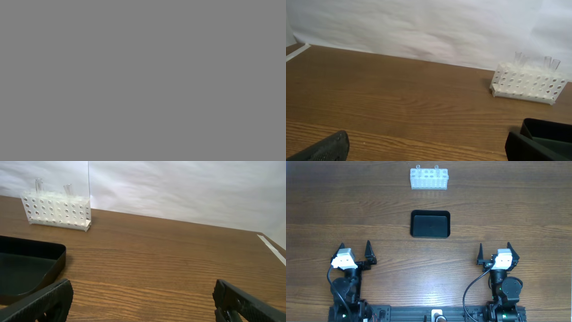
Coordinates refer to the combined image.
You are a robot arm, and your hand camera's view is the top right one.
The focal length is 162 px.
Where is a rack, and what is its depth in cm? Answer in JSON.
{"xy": [527, 83], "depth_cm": 44.0}
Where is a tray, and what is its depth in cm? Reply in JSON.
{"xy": [564, 135], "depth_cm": 33.4}
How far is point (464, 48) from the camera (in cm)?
60.2
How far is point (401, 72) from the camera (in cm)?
53.0
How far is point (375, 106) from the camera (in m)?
0.37
